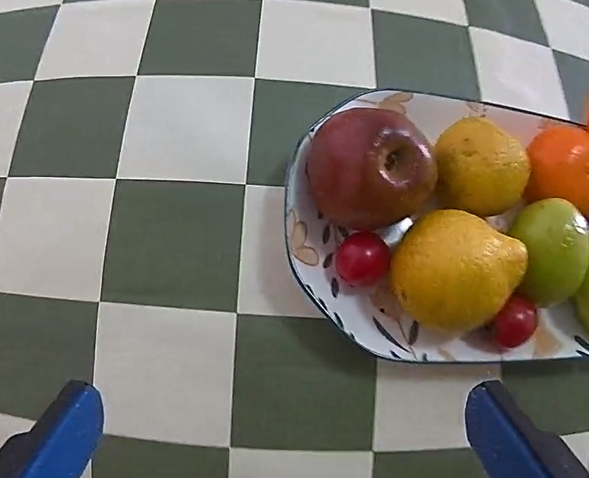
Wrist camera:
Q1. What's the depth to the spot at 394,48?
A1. 29.8 cm.

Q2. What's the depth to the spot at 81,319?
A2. 23.7 cm.

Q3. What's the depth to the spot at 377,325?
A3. 23.3 cm.

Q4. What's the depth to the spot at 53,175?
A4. 25.6 cm.

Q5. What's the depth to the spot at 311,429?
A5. 23.3 cm.

